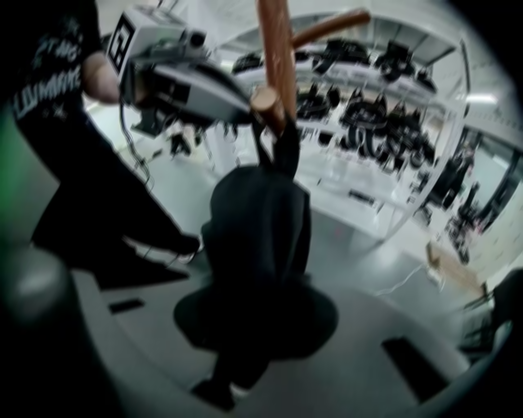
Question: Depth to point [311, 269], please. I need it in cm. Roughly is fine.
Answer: 81

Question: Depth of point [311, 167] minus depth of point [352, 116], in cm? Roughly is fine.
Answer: 43

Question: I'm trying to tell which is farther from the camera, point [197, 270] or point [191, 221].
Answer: point [191, 221]

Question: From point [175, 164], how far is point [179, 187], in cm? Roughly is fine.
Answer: 118

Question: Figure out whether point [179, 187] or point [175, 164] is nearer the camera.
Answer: point [179, 187]

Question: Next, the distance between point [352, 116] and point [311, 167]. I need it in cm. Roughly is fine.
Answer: 54

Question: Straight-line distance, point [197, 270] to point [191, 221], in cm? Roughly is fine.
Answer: 57

